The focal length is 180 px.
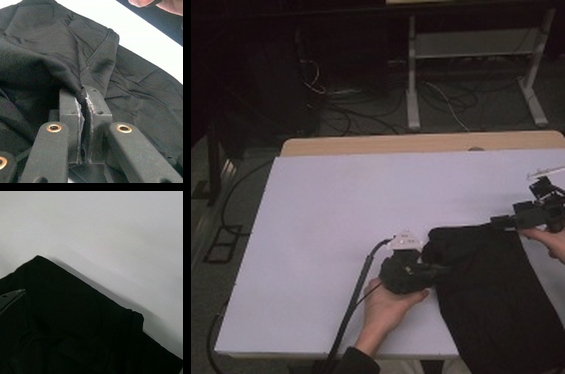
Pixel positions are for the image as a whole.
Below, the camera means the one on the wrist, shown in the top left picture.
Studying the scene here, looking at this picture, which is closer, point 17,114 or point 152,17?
point 17,114

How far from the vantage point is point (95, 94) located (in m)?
0.109

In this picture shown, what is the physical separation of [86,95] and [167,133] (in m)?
0.131

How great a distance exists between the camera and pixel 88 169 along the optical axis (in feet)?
0.351

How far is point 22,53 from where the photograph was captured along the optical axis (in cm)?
10.1

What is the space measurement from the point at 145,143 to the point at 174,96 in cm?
19.7

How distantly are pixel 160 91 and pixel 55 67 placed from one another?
0.575 ft

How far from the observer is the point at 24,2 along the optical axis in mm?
202

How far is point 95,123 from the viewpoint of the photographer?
83mm

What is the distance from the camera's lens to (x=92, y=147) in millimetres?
85

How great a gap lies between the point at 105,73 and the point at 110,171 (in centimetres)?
12.9

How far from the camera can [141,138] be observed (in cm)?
7.3

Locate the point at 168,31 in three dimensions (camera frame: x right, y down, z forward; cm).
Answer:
(16.1, -12.8, 40.7)

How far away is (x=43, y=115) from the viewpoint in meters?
0.119

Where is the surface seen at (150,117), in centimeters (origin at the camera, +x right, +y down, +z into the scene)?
(6.2, 2.8, 20.4)

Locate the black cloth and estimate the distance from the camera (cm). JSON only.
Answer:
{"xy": [24, 52], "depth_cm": 10.1}

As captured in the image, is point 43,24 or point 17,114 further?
point 43,24

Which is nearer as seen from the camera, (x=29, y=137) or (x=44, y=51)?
(x=29, y=137)
